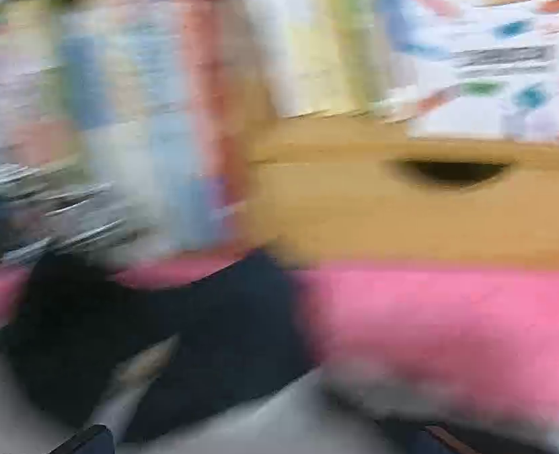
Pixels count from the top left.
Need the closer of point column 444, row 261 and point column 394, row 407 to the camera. Point column 394, row 407
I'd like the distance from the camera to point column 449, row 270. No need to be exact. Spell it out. Twenty-seven centimetres
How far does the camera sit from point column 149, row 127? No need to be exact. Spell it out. Thirty-four centimetres
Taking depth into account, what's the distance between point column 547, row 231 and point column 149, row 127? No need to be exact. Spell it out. Twenty-seven centimetres
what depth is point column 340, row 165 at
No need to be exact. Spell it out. Twenty-nine centimetres
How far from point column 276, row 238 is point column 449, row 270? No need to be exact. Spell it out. Eleven centimetres
